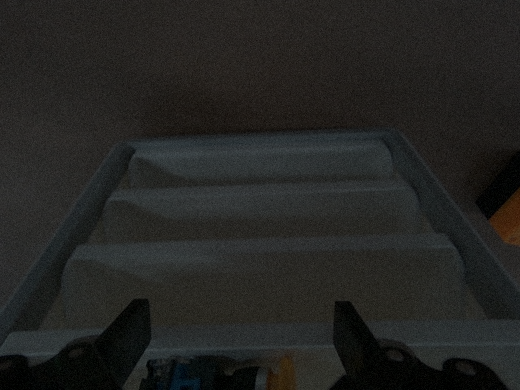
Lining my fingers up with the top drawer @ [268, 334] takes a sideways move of 13 millimeters to the right.
